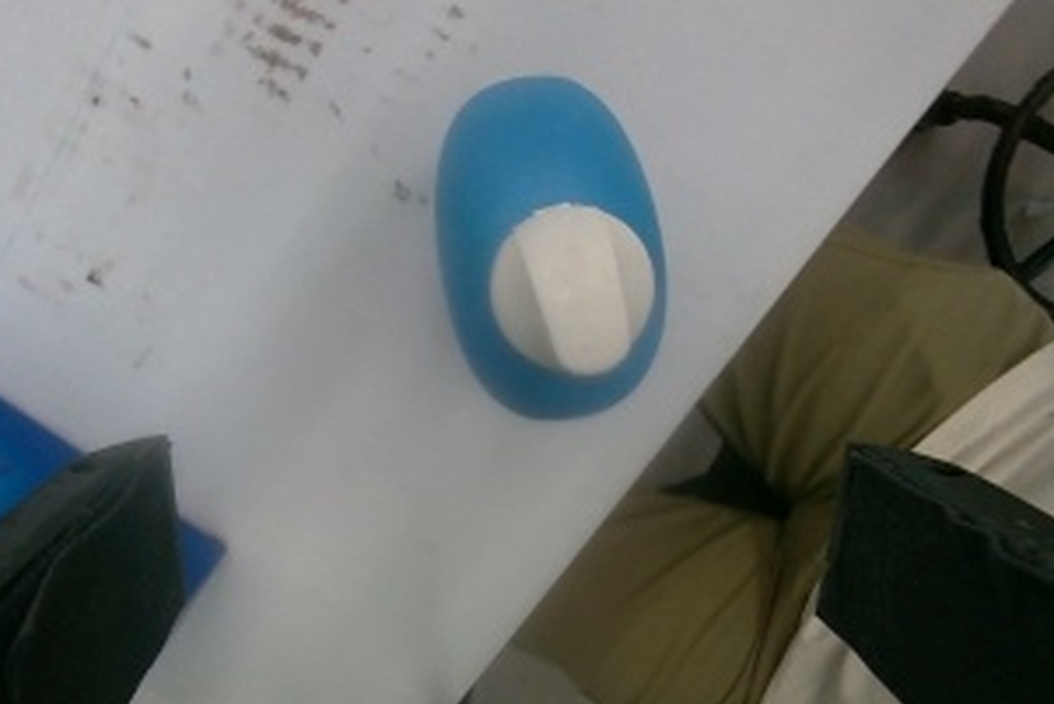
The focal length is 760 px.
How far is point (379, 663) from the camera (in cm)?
38.5
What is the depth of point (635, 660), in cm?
51.2
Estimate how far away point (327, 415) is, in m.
0.36
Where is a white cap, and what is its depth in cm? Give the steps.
Pixel: (569, 271)
Edges: (536, 358), (609, 214)
Apparent span = sqrt((609 - 536)^2 + (358 - 214)^2) = 161 px
Real span: about 3.2 cm
Distance = focal length * real span / apparent span = 760 * 3.2 / 161 = 15.1 cm
